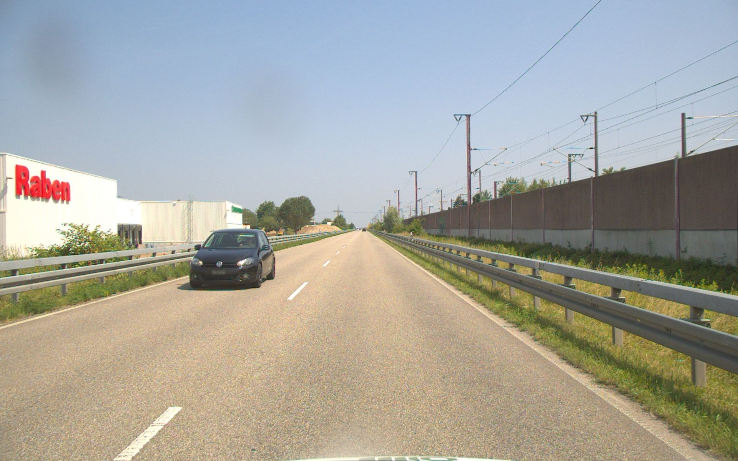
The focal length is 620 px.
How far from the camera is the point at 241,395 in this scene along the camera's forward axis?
224 inches

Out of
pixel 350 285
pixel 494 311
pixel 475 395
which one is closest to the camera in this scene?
pixel 475 395

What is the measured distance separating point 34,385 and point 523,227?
36.1 metres

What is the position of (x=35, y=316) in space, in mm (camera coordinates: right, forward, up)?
(-5919, 10823, -1493)

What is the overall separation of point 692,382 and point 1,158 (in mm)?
49955

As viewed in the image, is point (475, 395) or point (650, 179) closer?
point (475, 395)

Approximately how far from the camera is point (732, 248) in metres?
17.2

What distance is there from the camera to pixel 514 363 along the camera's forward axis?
725cm

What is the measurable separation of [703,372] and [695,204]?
14508mm

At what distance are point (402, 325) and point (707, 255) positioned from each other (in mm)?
12704

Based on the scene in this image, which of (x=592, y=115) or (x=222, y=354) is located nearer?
(x=222, y=354)

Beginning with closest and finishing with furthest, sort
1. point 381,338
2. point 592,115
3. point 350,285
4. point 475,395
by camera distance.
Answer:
point 475,395 → point 381,338 → point 350,285 → point 592,115

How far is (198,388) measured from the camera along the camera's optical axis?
5.92m

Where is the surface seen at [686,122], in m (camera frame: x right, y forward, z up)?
(21.85, 43.59, 6.98)

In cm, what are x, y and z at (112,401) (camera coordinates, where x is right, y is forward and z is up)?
(-233, 550, -147)

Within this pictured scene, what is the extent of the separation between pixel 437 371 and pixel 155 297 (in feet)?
28.7

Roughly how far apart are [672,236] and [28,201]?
46.4 metres

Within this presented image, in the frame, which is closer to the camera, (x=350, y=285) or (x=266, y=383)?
(x=266, y=383)

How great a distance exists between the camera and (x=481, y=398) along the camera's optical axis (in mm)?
5730

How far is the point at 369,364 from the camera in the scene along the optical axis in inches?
278

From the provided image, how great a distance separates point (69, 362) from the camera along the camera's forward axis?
706cm

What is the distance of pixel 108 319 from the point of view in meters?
10.4

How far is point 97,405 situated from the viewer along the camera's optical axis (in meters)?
5.32
